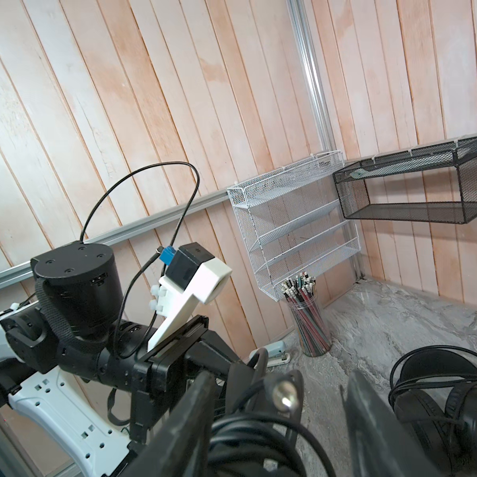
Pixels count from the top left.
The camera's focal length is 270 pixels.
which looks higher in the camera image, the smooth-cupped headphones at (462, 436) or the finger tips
the finger tips

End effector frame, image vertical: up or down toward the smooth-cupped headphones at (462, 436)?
down

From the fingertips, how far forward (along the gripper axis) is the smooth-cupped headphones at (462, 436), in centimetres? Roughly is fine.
14

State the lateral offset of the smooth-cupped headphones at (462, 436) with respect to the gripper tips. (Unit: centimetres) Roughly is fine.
right 24

